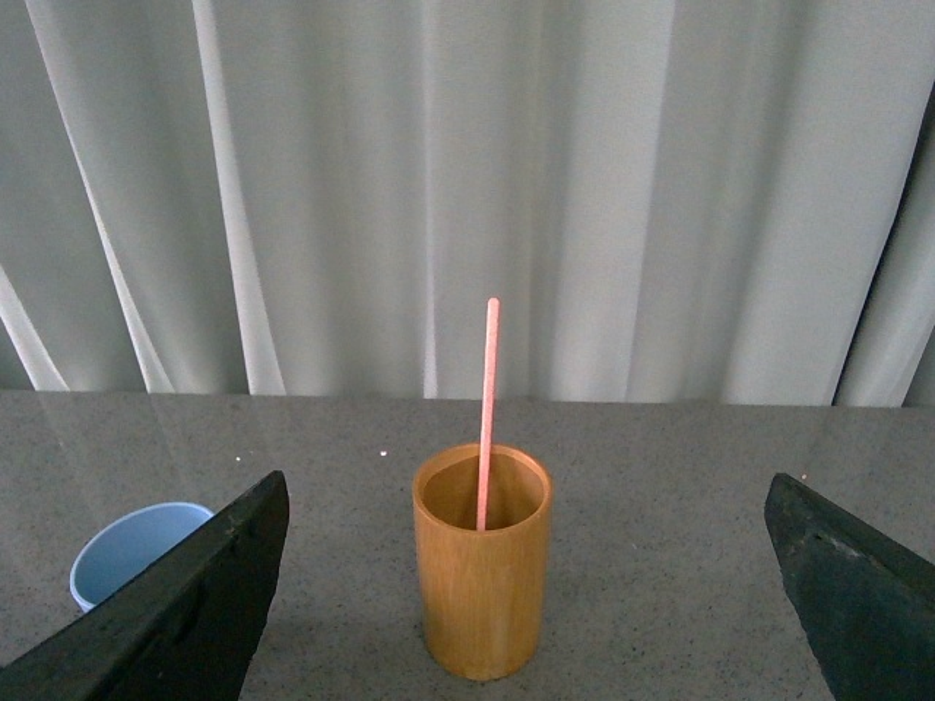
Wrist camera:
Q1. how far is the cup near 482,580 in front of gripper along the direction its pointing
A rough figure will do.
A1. 0.14 meters

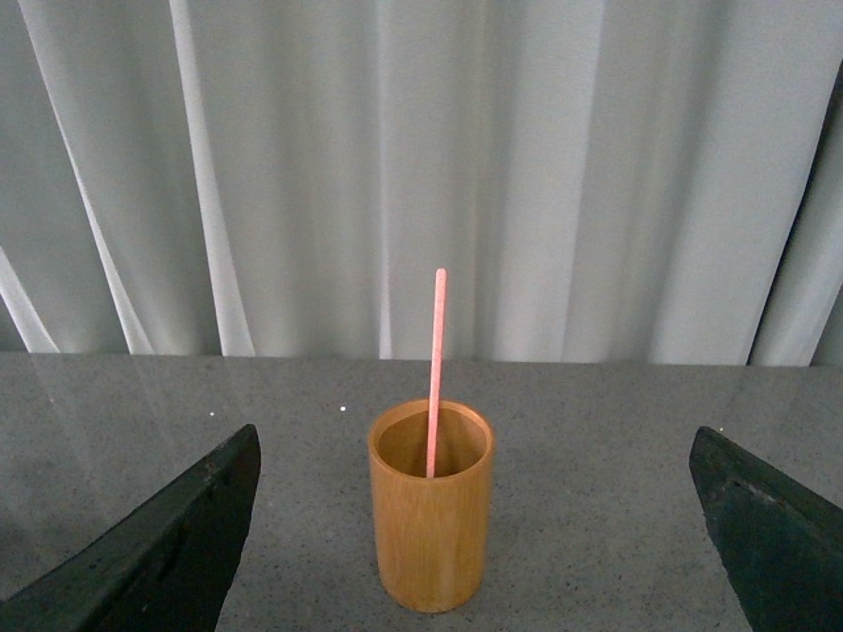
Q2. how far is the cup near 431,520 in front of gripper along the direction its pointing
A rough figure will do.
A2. 0.14 meters

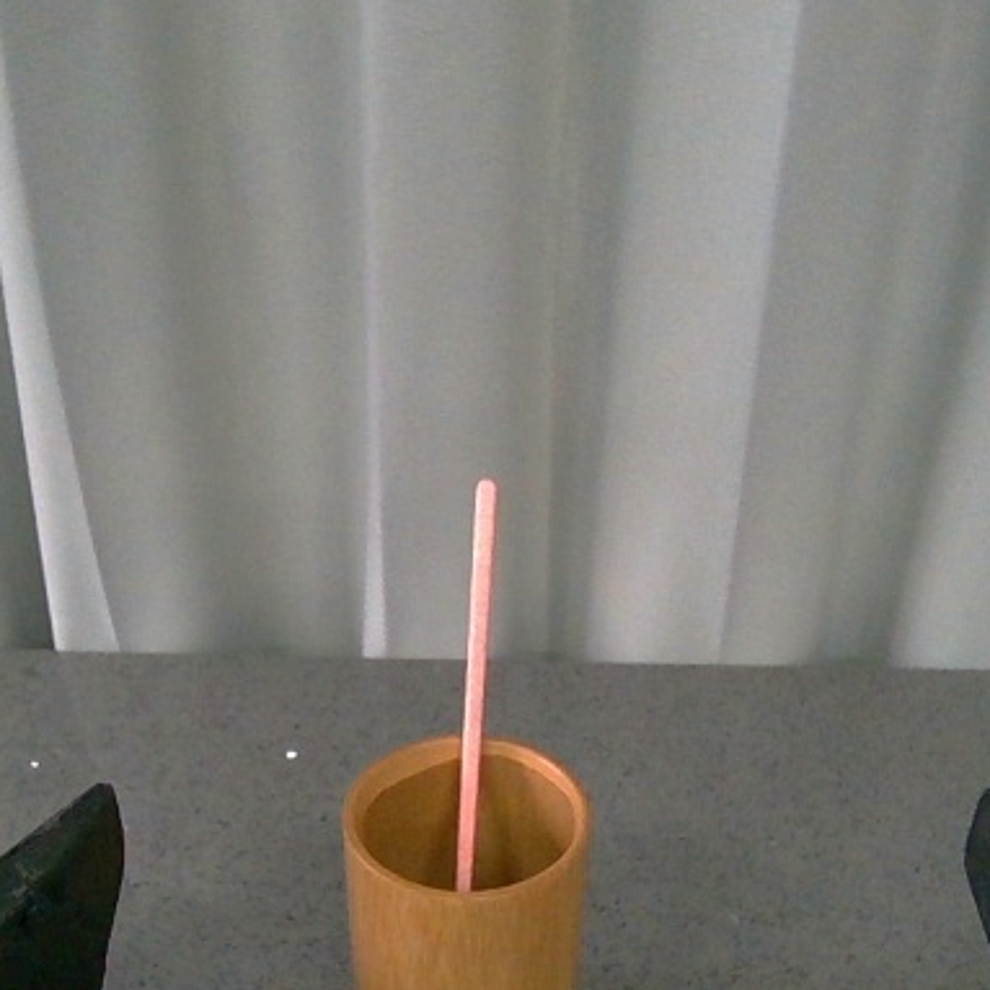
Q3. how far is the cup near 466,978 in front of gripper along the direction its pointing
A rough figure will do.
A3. 0.14 meters

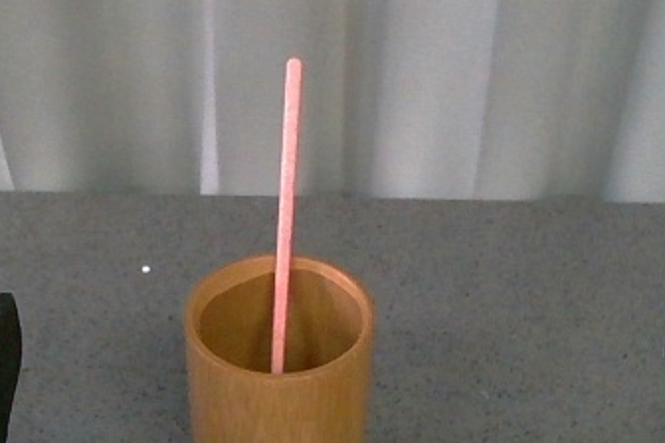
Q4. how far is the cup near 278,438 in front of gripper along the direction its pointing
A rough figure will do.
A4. 0.14 meters

